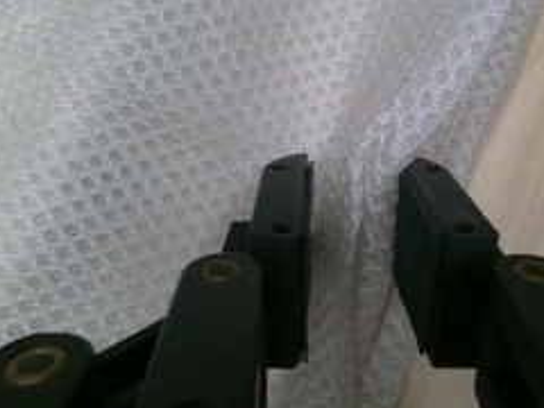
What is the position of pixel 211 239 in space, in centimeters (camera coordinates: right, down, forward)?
(-1.2, 0.7, 10.2)

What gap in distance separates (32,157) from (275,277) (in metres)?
0.062

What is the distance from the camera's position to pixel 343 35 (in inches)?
4.13

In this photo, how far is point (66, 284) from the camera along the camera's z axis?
10.1 centimetres

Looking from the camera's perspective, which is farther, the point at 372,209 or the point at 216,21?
the point at 216,21

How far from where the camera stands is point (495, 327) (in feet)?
0.221

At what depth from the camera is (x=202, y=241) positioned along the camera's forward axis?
0.102 meters

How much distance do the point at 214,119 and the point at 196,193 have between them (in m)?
0.016

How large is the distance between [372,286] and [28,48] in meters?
0.097

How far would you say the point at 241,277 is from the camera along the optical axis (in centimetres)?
7.0

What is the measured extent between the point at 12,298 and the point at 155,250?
2.9 centimetres

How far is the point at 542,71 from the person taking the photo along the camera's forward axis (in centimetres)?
11.9

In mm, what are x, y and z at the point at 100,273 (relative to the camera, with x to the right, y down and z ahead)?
(-34, 14, 102)

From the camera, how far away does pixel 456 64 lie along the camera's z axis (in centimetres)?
9.4

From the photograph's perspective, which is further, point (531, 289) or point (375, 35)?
point (375, 35)

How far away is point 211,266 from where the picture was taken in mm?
73
